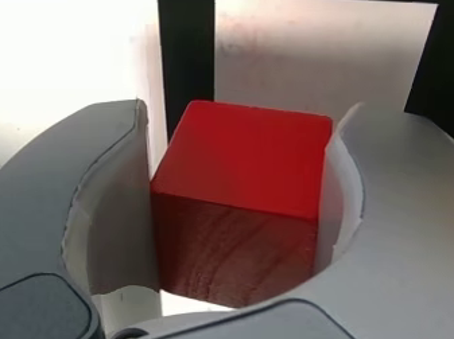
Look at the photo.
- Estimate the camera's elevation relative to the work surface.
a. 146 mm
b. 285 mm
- a. 146 mm
